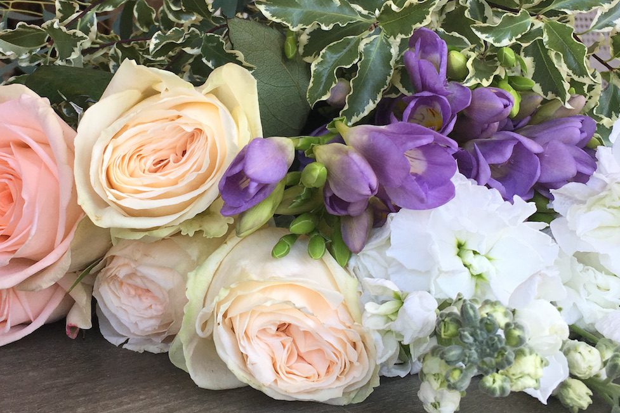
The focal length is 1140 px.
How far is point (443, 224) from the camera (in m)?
0.435
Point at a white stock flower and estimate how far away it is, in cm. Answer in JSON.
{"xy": [462, 249], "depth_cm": 43.8}
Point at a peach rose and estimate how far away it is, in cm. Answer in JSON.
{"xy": [275, 325], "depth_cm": 44.0}
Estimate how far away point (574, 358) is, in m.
0.417
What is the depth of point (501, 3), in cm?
55.2
